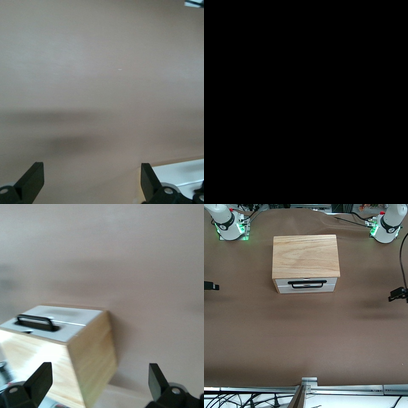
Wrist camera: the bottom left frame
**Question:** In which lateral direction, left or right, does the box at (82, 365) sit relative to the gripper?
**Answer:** left

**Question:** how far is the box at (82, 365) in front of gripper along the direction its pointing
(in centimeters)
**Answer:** 27.8 centimeters

